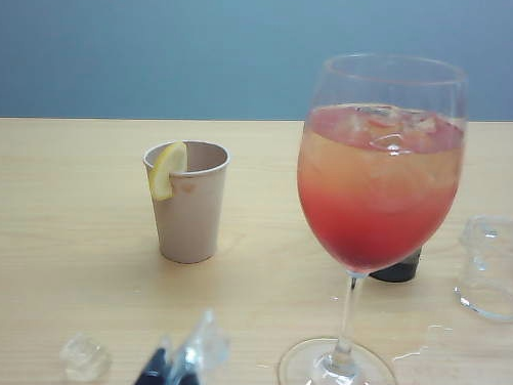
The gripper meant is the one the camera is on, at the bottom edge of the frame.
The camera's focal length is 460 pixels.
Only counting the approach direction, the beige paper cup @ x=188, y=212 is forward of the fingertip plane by 261 millimeters.
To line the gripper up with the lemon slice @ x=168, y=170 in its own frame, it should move 31 millimeters left and 91 millimeters down.
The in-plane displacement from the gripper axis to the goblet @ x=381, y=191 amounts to 81 millimeters right and 24 millimeters down.
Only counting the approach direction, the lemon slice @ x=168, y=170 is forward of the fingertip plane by 260 millimeters.
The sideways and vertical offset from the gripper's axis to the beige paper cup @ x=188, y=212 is 16 millimeters left and 131 millimeters down.
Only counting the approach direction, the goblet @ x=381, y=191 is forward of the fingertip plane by 113 millimeters.
